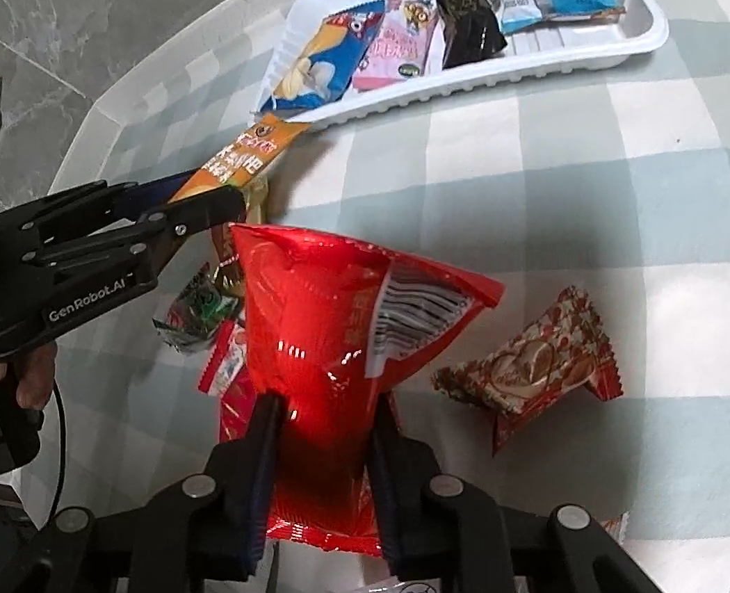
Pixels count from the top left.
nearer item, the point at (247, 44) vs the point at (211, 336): the point at (211, 336)
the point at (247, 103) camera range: 13.8 inches
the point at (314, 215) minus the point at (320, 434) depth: 5.7 inches
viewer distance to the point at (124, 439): 10.9 inches
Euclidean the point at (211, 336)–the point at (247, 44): 13.3 inches
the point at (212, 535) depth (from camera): 2.7 inches
